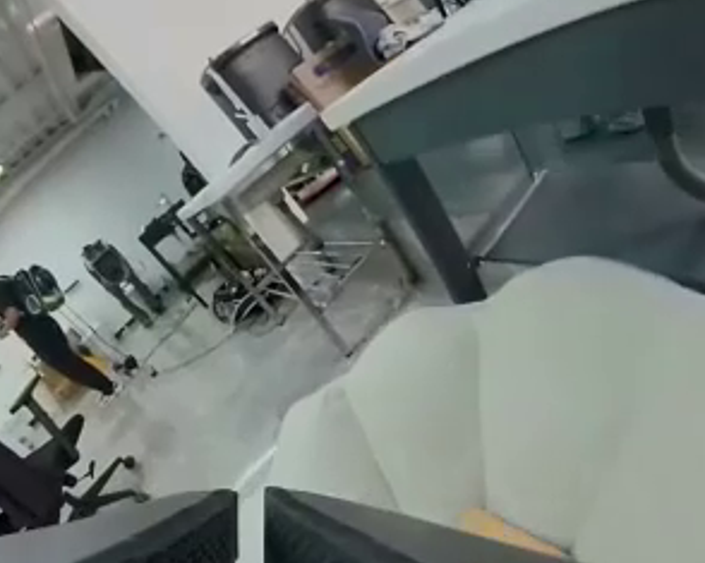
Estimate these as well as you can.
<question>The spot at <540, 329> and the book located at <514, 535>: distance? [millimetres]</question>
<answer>Around 277 millimetres, point to point.</answer>
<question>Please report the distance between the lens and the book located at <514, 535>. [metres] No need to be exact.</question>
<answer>Close to 0.43 metres.</answer>
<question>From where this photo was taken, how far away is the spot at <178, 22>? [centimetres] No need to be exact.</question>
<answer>It's about 199 centimetres away.</answer>
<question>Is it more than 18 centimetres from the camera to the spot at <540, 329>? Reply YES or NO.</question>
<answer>YES</answer>
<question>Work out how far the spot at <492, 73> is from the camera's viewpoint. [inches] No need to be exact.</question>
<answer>Around 13 inches.</answer>
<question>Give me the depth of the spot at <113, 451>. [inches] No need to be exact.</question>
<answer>It's roughly 73 inches from the lens.</answer>
